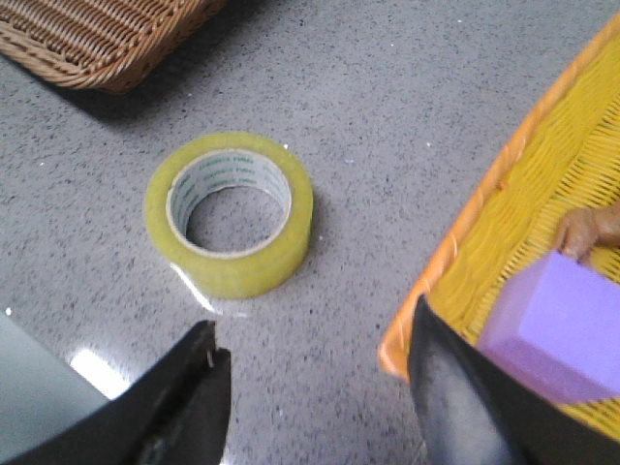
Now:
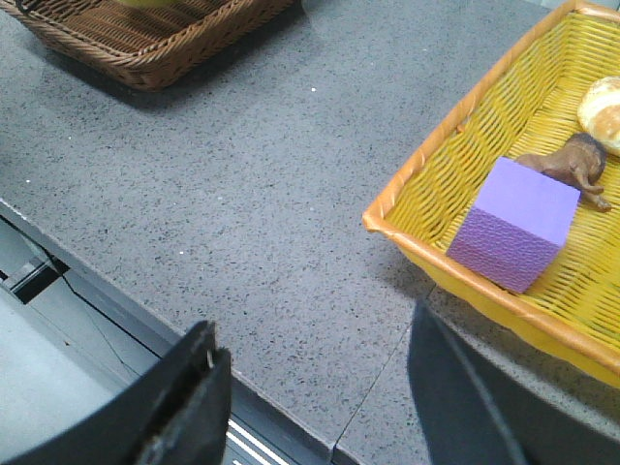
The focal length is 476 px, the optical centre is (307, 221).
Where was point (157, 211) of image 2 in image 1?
[131, 277]
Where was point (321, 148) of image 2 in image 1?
[326, 180]
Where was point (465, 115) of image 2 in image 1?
[510, 165]
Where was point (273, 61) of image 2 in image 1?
[268, 41]
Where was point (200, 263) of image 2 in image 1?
hidden
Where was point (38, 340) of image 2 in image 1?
hidden
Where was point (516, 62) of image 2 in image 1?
[580, 77]
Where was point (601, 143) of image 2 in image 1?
out of view
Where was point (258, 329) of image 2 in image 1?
[252, 445]
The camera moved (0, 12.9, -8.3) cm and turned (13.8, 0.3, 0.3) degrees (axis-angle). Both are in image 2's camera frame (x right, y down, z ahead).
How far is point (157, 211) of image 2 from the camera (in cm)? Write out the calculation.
In image 1: (131, 277)
Lens distortion: small
Without the rotation = (131, 277) rotated by (-13.8, -0.3, -0.3) degrees = (118, 400)
Parallax in y = 400 - 211 = 189 px
Pixels from centre = 400 - 221 = 179 px
Depth = (focal length × move down - pixels from centre × move ahead) / parallax = (476 × 12.9 - 179 × (-8.3)) / 189 = (6140.4 - (-1485.7)) / 189 = 7626.1 / 189 = 40.3 cm
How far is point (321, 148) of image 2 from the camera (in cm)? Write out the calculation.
In image 1: (326, 180)
Lens distortion: small
Without the rotation = (326, 180) rotated by (-13.8, -0.3, -0.3) degrees = (324, 295)
Parallax in y = 295 - 148 = 147 px
Pixels from centre = 295 - 221 = 74 px
Depth = (focal length × move down - pixels from centre × move ahead) / parallax = (476 × 12.9 - 74 × (-8.3)) / 147 = (6140.4 - (-614.2)) / 147 = 6754.6 / 147 = 45.9 cm
